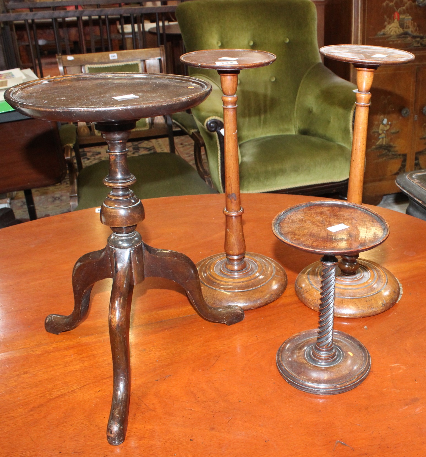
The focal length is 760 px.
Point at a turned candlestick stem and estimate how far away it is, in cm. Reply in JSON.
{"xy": [359, 152], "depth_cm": 123.3}
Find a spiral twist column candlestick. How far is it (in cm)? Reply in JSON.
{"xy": [326, 312], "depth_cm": 101.1}
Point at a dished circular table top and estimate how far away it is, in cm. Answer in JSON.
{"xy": [106, 96], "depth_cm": 102.9}
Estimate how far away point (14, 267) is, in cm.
133.0
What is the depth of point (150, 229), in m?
1.459
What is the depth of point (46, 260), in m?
1.356
